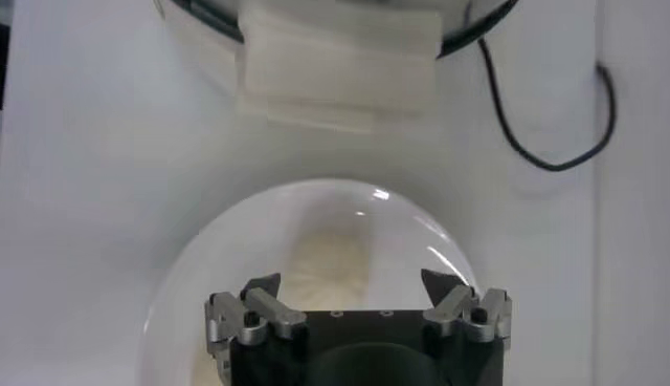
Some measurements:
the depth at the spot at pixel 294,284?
31.4 centimeters

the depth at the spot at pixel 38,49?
29.5 centimeters

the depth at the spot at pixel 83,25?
30.3 centimeters

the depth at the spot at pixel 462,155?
36.6 centimeters

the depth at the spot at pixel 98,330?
29.2 centimeters

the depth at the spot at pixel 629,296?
39.7 centimeters

